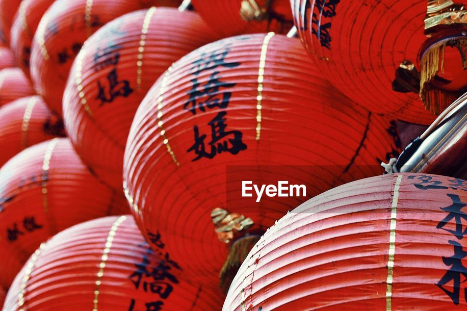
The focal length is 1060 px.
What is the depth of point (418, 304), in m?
0.924
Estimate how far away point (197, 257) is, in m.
1.311
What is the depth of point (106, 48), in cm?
159.8
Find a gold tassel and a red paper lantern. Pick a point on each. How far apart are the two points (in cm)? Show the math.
Gold tassel: pixel (236, 259), depth ≈ 127.0 cm
Red paper lantern: pixel (414, 307), depth ≈ 92.4 cm
Offset across the image ≈ 18.5 cm
Depth offset = 127.0 − 92.4 = 34.6 cm
Straight-line distance = √(offset across the image² + depth offset²) = √(18.5² + 34.6²) = 39.2 cm
